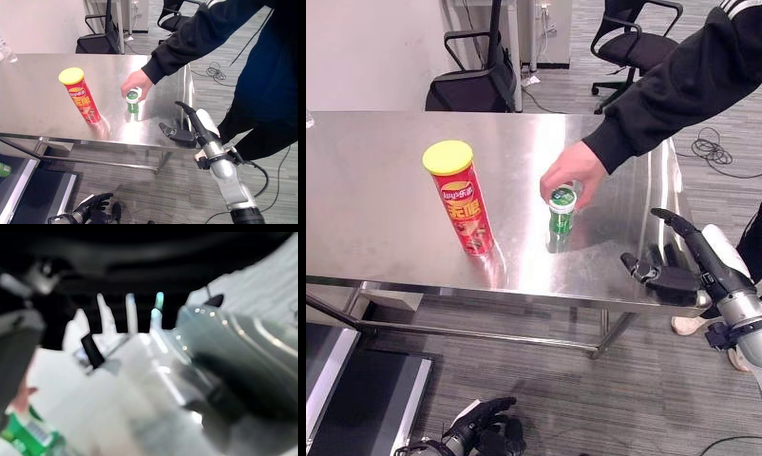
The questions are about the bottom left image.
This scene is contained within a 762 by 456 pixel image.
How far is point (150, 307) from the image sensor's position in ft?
0.370

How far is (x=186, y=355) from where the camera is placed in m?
0.264

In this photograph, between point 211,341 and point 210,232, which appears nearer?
point 210,232

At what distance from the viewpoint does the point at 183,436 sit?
0.125 m

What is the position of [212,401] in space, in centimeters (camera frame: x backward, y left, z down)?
(-12.2, -3.6, 3.3)

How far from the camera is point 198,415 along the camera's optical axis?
0.411 feet

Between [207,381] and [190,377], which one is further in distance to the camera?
[190,377]

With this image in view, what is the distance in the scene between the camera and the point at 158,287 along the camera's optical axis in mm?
72

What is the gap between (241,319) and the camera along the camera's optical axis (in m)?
0.209

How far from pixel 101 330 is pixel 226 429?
0.311 feet

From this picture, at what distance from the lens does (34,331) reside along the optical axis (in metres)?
0.073

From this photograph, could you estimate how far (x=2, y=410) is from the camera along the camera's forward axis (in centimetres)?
8.7

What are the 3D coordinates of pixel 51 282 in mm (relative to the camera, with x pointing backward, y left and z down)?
(-65, 31, -20)

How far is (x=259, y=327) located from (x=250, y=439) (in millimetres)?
122

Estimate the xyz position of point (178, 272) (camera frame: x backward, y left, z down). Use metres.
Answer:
(-0.062, -0.009, -0.022)

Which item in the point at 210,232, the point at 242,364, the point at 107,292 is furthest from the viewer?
the point at 242,364

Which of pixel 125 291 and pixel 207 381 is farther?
pixel 207 381

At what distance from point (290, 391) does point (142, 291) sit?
0.250 feet

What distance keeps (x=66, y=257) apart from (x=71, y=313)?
0.229 feet

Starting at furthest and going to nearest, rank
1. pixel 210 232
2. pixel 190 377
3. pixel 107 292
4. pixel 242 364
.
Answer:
pixel 190 377 → pixel 242 364 → pixel 107 292 → pixel 210 232

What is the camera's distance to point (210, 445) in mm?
103

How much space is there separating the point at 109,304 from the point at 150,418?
108mm

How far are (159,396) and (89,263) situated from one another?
0.146 m
